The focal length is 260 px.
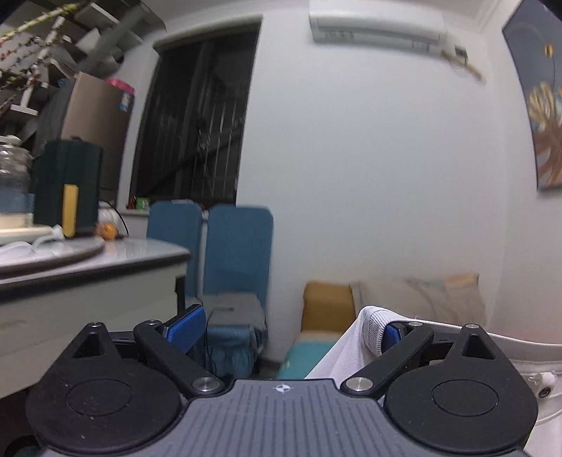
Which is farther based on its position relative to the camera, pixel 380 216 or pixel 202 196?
pixel 202 196

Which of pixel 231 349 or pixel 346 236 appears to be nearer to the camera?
pixel 231 349

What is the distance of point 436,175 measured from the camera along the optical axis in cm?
112.6

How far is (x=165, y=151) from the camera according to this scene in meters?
1.55

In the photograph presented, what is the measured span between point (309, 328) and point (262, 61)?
4.881ft

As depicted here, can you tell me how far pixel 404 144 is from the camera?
1.15m

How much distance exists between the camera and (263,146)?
4.305ft

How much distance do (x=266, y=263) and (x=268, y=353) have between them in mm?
515

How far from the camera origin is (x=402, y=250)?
1186mm

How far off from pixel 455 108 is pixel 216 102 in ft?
4.73

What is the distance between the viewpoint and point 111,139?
4.541 feet

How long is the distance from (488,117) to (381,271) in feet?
3.67

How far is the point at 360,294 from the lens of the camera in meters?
1.09

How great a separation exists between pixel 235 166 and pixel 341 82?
75.7cm

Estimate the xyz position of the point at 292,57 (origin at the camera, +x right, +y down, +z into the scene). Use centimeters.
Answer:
(5.3, -108.9, 123.2)

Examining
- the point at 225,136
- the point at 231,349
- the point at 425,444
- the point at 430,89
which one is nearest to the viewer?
the point at 425,444

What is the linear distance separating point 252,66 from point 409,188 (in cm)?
120.9

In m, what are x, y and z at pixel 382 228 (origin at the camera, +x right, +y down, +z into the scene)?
(0.479, -0.082, 1.204)

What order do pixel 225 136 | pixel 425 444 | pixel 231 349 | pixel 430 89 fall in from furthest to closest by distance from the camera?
pixel 225 136 → pixel 430 89 → pixel 231 349 → pixel 425 444

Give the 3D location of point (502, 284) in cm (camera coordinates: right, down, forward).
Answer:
(120.0, 21.7, 105.4)

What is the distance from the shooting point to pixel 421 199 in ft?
3.79

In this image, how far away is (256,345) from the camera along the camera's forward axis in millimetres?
1027

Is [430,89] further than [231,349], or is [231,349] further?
[430,89]
